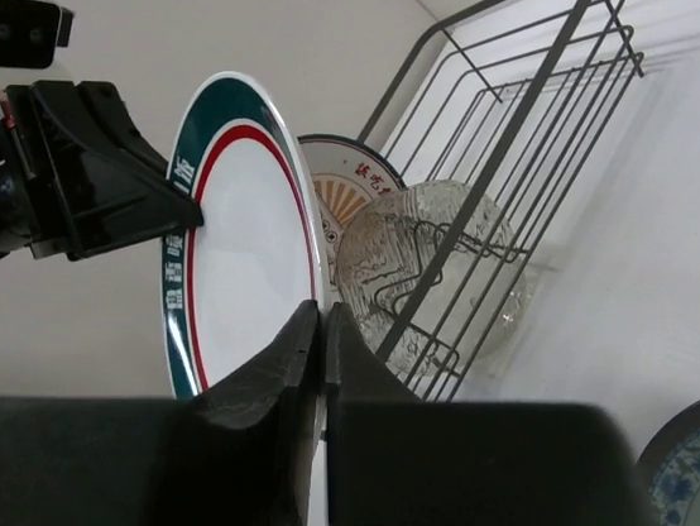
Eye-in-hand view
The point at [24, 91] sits 0.266 m from the camera.
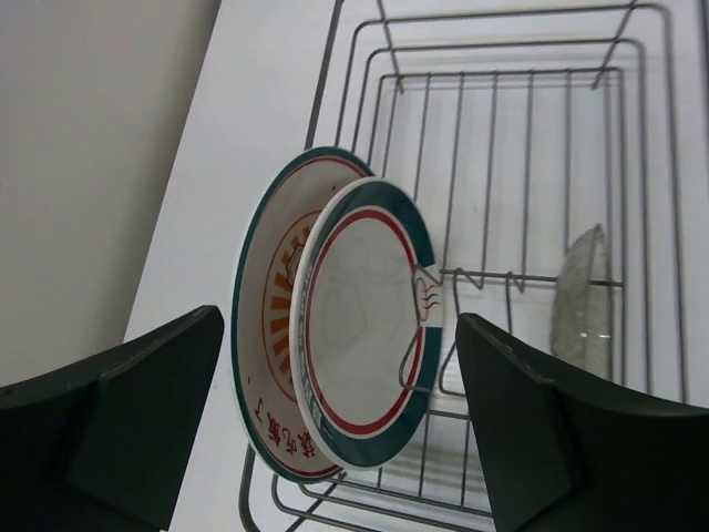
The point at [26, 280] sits 0.351 m from the camera.
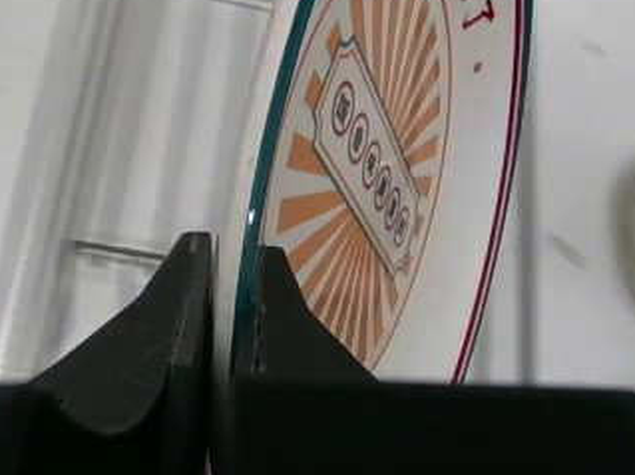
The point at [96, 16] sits 0.494 m from the camera.
